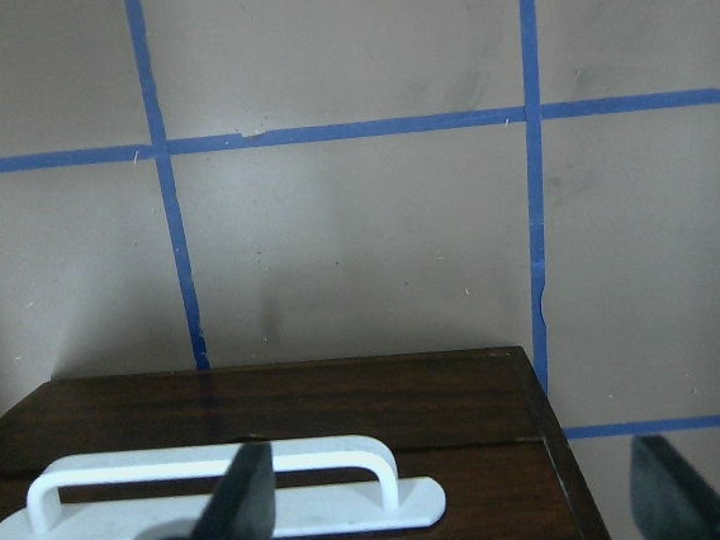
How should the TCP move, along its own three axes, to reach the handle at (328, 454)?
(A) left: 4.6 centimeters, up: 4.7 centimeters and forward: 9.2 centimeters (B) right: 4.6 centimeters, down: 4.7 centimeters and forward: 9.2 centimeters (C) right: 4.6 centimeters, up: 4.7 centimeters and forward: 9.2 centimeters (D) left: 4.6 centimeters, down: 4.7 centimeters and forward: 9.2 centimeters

(D) left: 4.6 centimeters, down: 4.7 centimeters and forward: 9.2 centimeters

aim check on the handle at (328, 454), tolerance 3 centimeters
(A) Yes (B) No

(B) No

